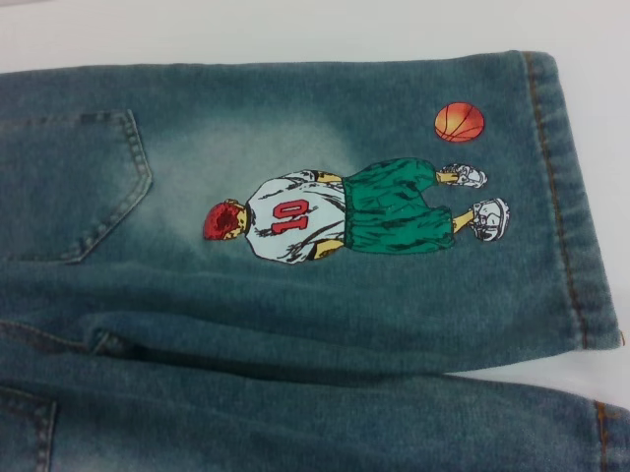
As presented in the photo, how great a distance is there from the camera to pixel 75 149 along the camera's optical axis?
1.292 ft

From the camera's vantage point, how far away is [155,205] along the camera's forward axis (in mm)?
361

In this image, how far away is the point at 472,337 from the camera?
11.18 inches

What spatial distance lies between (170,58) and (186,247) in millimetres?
163

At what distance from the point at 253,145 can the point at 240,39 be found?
0.325 ft

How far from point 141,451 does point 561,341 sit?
202 mm

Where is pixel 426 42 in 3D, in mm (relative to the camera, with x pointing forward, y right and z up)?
(390, 68, 127)

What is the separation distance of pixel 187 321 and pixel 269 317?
43mm

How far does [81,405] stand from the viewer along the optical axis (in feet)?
0.964

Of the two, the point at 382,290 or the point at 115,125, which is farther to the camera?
the point at 115,125

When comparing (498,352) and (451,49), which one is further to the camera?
(451,49)

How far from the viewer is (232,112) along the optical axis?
0.389m

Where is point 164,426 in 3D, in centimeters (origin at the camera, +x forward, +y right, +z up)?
(28.3, -7.4, -8.9)

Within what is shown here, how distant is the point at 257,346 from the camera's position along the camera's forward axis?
296 mm

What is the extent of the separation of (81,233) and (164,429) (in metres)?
0.138

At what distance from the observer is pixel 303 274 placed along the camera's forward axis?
1.041ft

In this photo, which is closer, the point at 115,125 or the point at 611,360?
the point at 611,360

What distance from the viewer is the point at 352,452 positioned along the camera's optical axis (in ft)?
0.863

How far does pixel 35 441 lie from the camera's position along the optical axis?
0.293 meters

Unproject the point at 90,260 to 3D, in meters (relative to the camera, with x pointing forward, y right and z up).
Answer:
(0.346, -0.133, -0.013)
